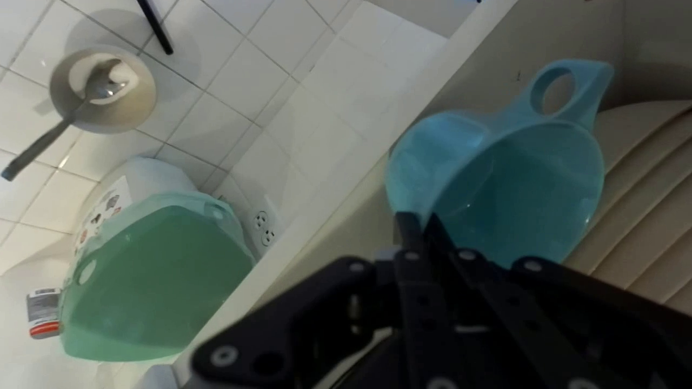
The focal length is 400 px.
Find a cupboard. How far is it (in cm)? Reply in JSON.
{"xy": [486, 59], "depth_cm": 21.6}
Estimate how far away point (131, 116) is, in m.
0.58
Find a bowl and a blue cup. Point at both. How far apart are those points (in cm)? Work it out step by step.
Bowl: pixel (139, 106), depth ≈ 57.9 cm
Blue cup: pixel (507, 183), depth ≈ 21.9 cm
Gap across the image ≈ 41.1 cm
Depth gap = 57.9 - 21.9 = 36.0 cm
Total distance = √(gap across the image² + depth gap²) = √(41.1² + 36.0²) = 54.6 cm
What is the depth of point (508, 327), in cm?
8.8
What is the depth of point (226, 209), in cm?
61.0
